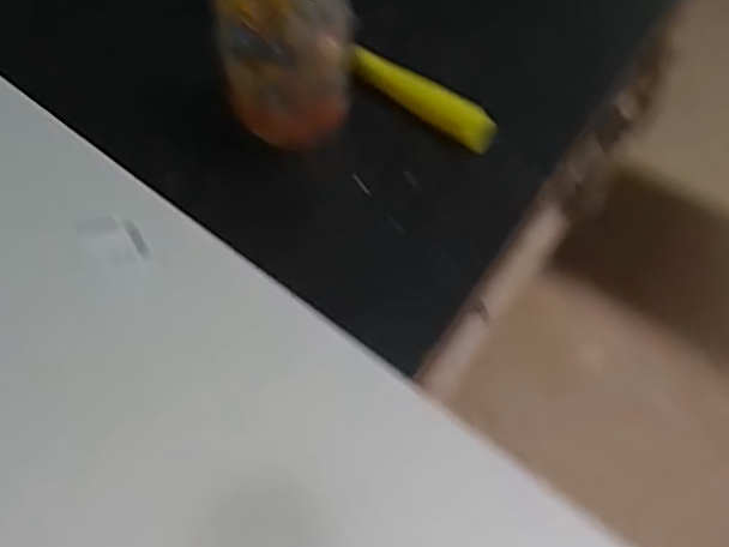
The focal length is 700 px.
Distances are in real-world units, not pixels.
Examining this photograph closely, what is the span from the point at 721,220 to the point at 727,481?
0.532 m

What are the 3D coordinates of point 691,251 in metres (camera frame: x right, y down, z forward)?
(0.681, -0.049, 1.524)

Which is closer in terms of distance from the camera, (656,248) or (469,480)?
(469,480)

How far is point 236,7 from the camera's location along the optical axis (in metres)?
0.493

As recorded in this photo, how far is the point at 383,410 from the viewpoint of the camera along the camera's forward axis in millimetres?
446

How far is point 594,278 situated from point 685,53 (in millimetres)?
487

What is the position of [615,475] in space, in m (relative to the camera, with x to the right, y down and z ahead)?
(0.503, 0.405, 1.483)

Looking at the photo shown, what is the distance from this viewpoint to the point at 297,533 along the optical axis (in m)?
0.448

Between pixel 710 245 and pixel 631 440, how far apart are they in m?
0.440

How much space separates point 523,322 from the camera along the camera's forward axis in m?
1.447

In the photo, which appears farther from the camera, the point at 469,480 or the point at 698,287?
the point at 698,287

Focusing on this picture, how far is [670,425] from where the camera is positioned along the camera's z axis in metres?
1.523

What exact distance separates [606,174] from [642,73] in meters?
0.439

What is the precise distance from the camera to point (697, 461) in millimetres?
1512

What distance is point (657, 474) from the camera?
150.1cm

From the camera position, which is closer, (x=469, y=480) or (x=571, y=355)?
(x=469, y=480)

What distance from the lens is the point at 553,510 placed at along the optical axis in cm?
40.7

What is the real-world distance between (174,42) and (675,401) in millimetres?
1275

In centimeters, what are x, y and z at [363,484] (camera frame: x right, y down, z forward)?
(-0.1, 13.0, 44.4)

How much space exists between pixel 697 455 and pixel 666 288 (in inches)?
13.52

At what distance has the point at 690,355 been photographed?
1536 millimetres
